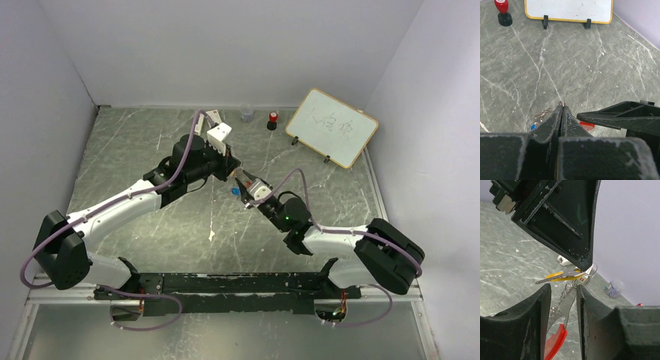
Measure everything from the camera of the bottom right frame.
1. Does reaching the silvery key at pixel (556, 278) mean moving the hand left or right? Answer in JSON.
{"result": "left"}
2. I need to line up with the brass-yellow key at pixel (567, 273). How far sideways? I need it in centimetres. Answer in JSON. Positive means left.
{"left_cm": -0.1}
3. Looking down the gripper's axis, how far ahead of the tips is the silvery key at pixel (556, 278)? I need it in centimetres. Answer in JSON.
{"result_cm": 1.4}
